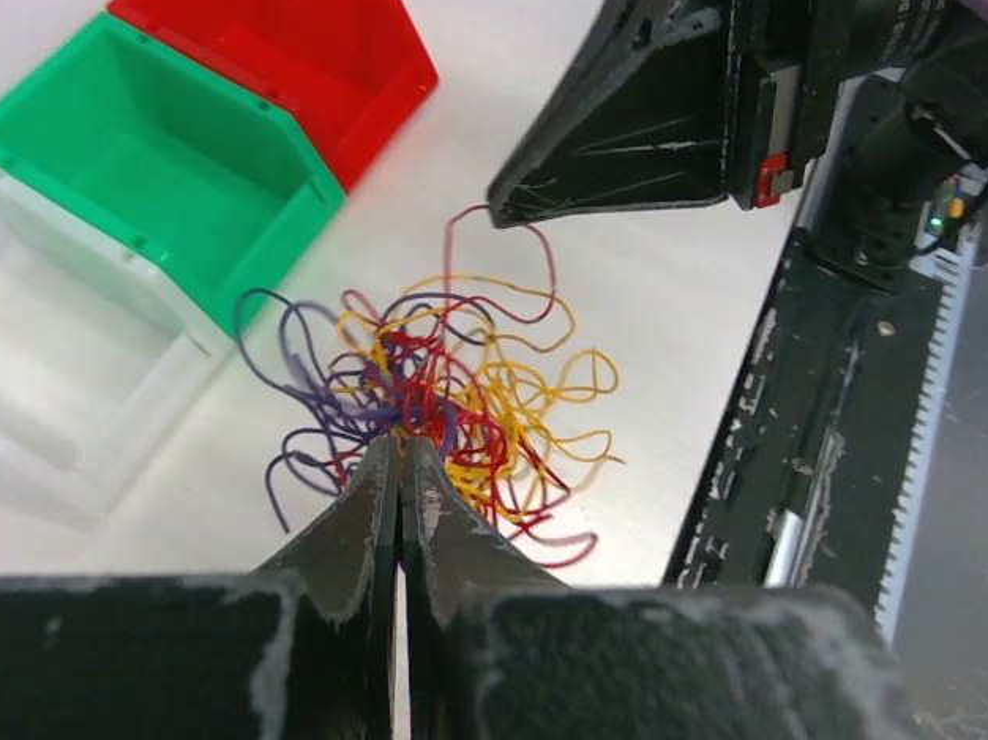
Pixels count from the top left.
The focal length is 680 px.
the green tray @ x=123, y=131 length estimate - 0.183 meters
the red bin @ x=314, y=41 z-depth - 0.494 meters
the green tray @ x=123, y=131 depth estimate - 0.467 meters
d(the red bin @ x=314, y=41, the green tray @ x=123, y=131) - 0.150 meters
